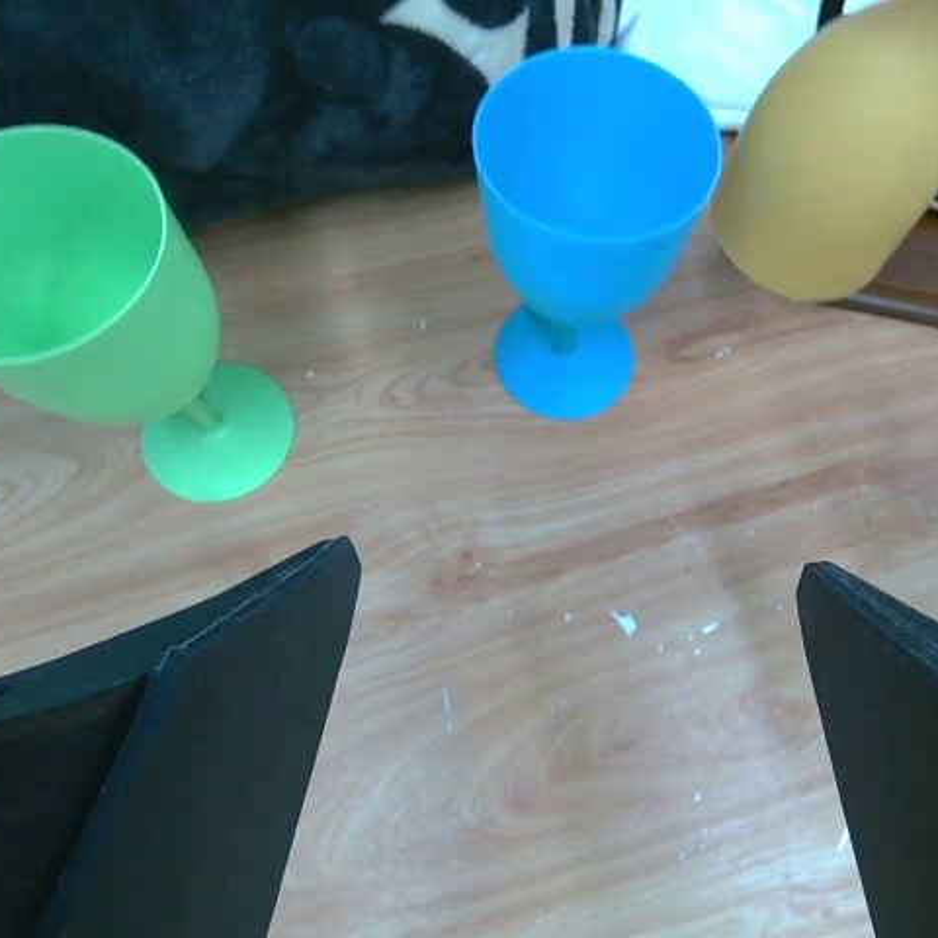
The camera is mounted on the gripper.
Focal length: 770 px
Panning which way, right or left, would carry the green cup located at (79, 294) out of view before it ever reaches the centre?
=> right
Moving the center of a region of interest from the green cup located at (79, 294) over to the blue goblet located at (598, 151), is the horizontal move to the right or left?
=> right
